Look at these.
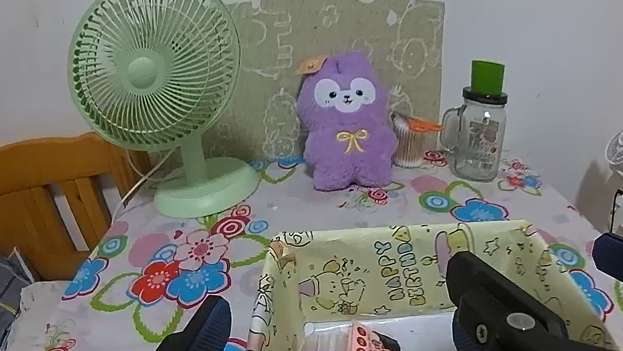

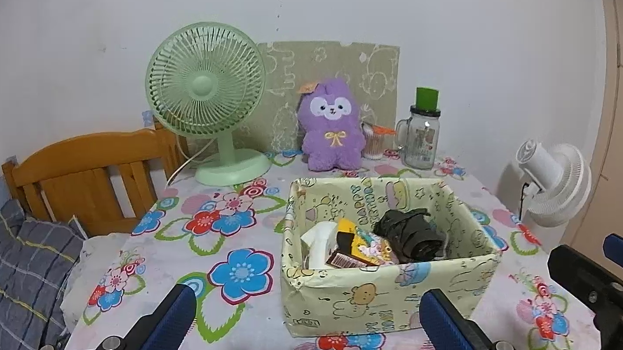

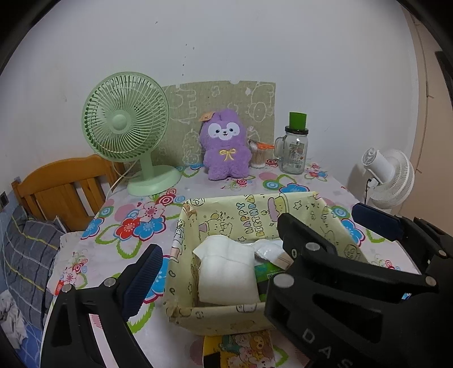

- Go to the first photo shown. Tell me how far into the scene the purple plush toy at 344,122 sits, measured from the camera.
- It's roughly 0.454 meters from the lens.
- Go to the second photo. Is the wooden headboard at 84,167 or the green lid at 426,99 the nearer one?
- Should be the green lid.
